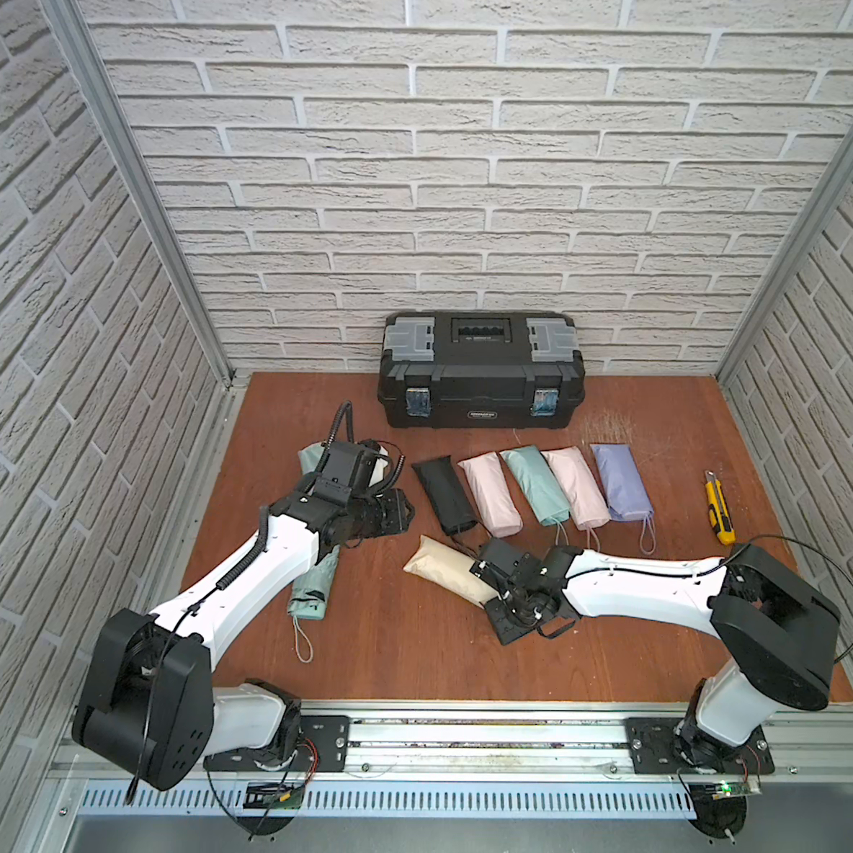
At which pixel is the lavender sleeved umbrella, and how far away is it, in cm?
(627, 497), 99.4 cm
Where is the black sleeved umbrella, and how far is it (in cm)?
(441, 481), 101.8 cm
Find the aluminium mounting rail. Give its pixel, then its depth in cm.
(469, 766), 74.6 cm
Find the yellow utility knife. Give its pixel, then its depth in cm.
(720, 515), 98.3 cm
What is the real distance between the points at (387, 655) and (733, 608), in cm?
55.8
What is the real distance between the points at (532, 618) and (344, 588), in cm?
37.8
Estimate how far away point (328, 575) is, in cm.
88.7
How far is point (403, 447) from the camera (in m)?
1.093
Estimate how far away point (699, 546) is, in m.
0.965
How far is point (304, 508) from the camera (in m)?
0.614
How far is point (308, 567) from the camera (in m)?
0.586
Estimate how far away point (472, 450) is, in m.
1.096
